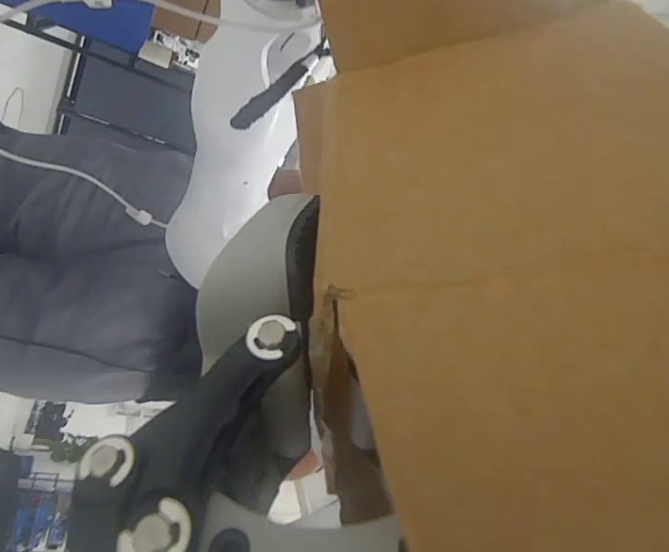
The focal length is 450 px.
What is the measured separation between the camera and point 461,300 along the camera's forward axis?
8.4 cm

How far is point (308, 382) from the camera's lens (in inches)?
3.68

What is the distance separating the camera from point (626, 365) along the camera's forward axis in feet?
0.24

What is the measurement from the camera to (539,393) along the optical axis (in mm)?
73

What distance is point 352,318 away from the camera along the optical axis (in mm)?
85

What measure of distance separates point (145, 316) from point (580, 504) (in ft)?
2.31

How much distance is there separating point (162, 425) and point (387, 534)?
0.136ft

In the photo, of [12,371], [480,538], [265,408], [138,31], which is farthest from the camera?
[12,371]

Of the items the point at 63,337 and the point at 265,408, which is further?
the point at 63,337

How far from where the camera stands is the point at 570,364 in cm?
7.5

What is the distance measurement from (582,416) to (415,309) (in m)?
0.03

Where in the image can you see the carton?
(595, 305)

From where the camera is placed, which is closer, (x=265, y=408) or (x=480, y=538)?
(x=480, y=538)

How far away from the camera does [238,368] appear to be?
8.6cm

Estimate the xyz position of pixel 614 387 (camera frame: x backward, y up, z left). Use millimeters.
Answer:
(-72, -18, -45)

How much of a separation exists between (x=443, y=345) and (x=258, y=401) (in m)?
0.04

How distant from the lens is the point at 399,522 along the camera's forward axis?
6.8cm

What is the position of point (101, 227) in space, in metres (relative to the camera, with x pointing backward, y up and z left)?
(-0.677, 0.074, 0.356)
